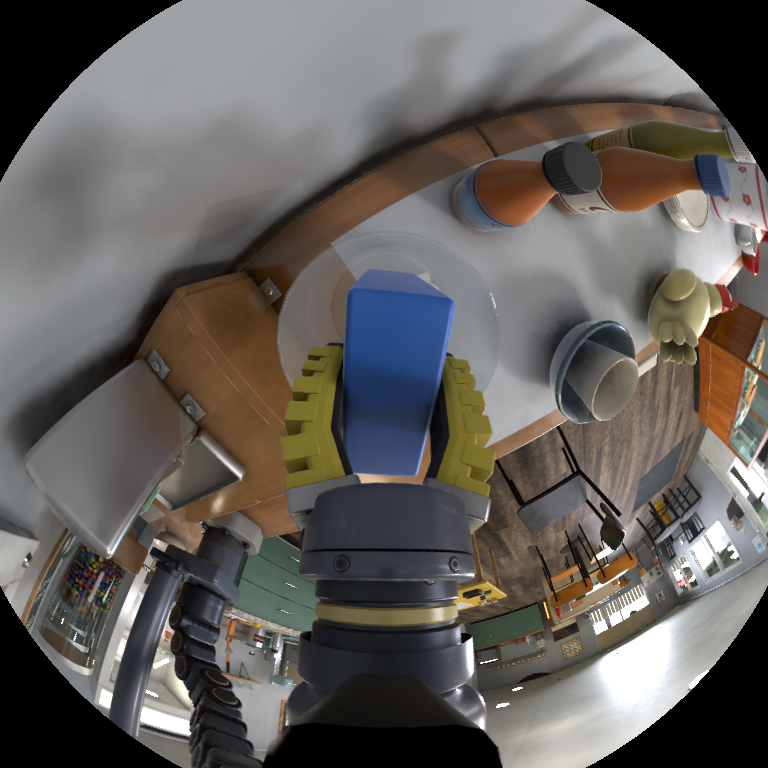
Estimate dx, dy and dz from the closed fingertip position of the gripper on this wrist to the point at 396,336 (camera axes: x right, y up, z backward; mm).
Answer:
(2, 17, 29)

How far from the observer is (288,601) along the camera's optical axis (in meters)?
1.479

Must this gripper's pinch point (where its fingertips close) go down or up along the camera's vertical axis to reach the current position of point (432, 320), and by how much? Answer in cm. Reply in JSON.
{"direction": "up", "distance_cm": 2.2}

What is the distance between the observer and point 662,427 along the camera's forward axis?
1.450 metres

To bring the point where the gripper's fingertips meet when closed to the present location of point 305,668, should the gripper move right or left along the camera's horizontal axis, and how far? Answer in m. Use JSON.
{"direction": "left", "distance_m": 0.020}

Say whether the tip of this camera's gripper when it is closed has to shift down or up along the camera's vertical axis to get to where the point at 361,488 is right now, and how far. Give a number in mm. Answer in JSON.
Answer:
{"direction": "down", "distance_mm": 25}

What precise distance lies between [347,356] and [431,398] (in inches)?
1.49

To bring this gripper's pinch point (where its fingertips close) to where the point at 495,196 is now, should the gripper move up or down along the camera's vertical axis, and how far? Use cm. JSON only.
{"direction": "up", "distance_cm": 12.9}

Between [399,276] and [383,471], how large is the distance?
11.2 cm

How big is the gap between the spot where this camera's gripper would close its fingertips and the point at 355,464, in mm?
43

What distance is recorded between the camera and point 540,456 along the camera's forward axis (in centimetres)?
150.2

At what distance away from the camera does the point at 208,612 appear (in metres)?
0.269

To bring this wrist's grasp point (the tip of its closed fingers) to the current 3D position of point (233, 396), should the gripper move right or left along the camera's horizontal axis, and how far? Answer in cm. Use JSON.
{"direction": "left", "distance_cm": 12.1}

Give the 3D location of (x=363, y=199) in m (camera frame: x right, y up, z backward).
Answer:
(-0.020, 0.179, -0.209)

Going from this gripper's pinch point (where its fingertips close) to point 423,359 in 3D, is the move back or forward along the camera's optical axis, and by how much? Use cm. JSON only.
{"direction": "back", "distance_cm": 2.5}

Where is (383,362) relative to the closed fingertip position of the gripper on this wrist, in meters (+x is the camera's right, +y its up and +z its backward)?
(-0.002, 0.008, 0.025)

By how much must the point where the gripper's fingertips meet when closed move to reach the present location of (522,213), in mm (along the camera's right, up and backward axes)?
(94, 118, -14)

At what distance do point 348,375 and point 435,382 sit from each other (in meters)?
0.034

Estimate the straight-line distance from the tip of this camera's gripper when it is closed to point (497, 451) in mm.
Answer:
308

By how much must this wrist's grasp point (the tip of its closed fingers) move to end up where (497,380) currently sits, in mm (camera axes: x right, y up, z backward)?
(138, 4, -179)
